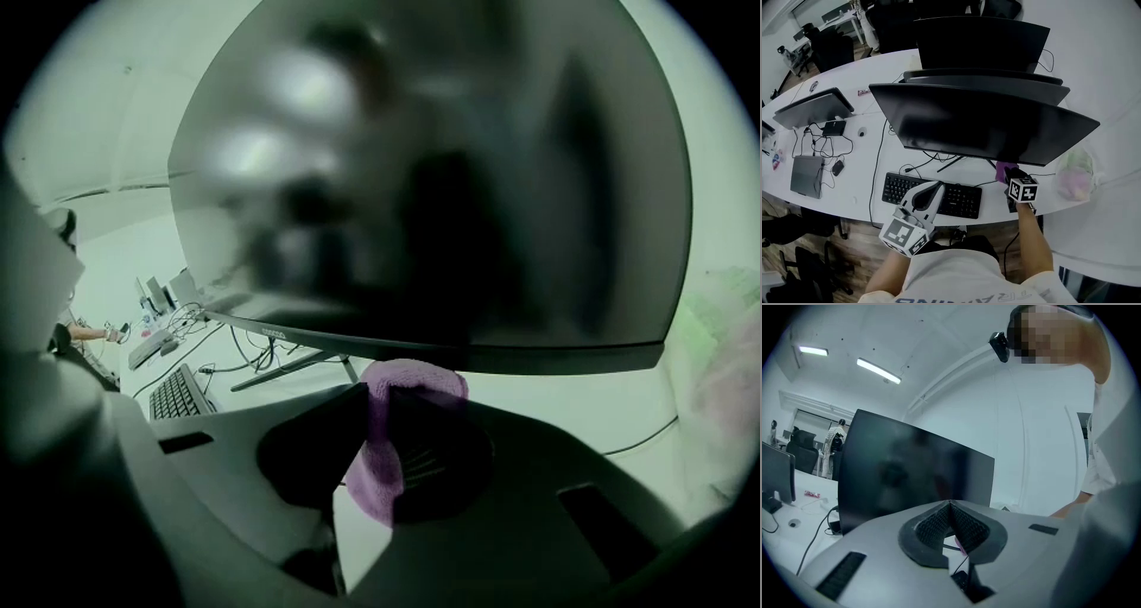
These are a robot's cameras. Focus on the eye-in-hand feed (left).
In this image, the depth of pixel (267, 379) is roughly 11 inches.
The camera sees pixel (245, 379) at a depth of 11 inches.
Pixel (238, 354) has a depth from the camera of 14 inches.
